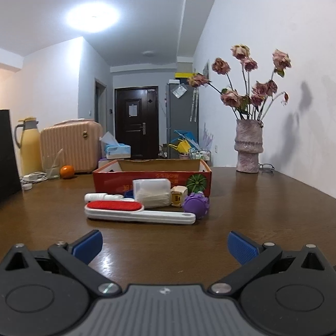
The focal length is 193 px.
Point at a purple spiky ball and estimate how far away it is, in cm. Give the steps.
Pixel: (196, 204)
Opposite edges: (185, 197), (208, 209)
Span in pixels = √((208 - 185)² + (209 - 197)²) = 26 px
True span ≈ 5.2 cm
Distance = focal length × true span / span in pixels = 193 × 5.2 / 26 = 38.6 cm
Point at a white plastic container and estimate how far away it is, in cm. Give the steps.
Pixel: (152, 193)
Opposite edges: (132, 194), (170, 192)
Span in pixels = √((170 - 132)² + (194 - 192)²) = 38 px
True span ≈ 8.6 cm
Distance = focal length × true span / span in pixels = 193 × 8.6 / 38 = 43.7 cm
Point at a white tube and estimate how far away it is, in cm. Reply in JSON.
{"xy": [103, 196], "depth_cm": 44.2}
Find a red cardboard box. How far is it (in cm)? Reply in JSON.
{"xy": [123, 178], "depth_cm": 51.0}
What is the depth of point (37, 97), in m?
2.517
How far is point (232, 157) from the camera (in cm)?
163.4
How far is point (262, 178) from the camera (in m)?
0.697
